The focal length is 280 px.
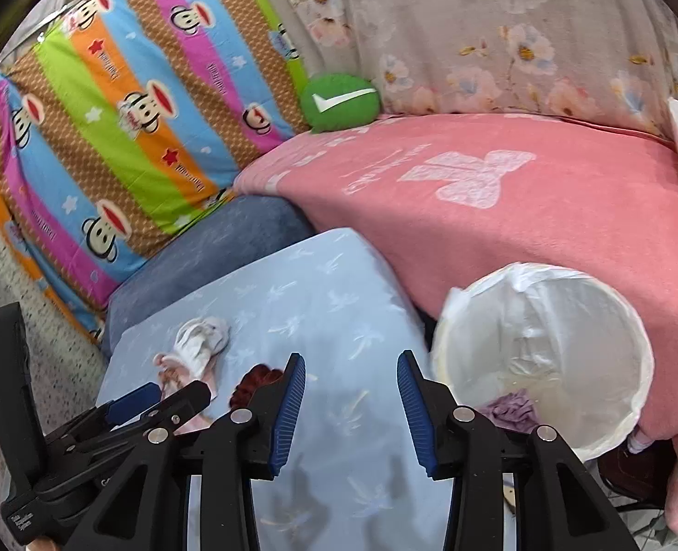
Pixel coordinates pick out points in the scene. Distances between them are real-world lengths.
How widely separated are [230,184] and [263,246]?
1.501ft

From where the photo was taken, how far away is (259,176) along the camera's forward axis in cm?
97.0

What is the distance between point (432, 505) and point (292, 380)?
183 mm

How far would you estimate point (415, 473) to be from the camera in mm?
193

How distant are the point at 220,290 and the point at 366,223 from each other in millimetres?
321

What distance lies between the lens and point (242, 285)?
523mm

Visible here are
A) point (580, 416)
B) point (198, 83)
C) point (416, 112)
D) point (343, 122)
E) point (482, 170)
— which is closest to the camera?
point (580, 416)

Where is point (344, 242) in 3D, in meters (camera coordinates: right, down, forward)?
(0.010, -0.060, 0.517)

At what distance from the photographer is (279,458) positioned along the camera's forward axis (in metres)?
0.070

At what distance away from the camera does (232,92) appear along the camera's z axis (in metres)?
0.914

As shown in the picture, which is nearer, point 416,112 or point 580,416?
point 580,416

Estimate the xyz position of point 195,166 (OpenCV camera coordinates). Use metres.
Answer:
(-0.549, -0.421, 0.936)

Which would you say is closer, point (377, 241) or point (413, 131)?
point (377, 241)

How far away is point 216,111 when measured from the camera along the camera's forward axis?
0.905 metres

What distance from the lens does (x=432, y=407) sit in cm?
8.2

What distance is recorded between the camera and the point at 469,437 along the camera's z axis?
64mm

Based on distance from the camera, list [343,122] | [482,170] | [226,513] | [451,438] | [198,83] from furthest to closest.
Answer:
[343,122] → [198,83] → [482,170] → [451,438] → [226,513]

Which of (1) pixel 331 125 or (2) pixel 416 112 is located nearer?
(2) pixel 416 112

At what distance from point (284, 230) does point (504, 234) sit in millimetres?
648

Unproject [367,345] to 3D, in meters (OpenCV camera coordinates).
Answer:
(0.033, 0.081, 0.324)

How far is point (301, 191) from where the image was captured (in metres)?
0.738

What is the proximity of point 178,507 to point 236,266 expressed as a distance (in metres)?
0.774

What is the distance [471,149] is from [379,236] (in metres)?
0.315
